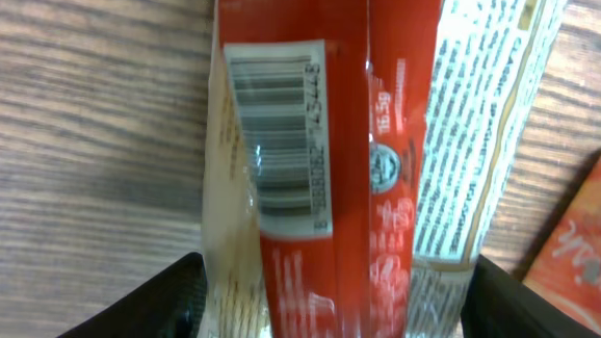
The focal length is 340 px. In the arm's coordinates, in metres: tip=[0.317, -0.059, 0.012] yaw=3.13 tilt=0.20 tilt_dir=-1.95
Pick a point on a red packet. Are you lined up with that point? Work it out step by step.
Red packet: at (593, 275)
Spot straight below the gripper: (324, 271)
Gap right in the image: about 0.079 m
Gap up in the image: about -0.002 m
Image right, in the arm's axes = (cos(yaw), sin(yaw)) = (cos(3.13), sin(3.13)) = (-1.000, 0.012)
Image up, in the arm's axes = (-sin(yaw), cos(yaw)) = (-0.012, -1.000)
Move = gap right * image right + gap up * image up = 0.079 * (-1.000, 0.012) + (-0.002) * (-0.012, -1.000) = (-0.079, 0.003) m
New position = tip + move = (0.317, -0.059) + (-0.079, 0.003) = (0.238, -0.056) m
Distance to move = sqrt((-0.079)^2 + 0.003^2) = 0.079 m
Lined up (within 0.02 m)? 0.079 >= 0.02, so no
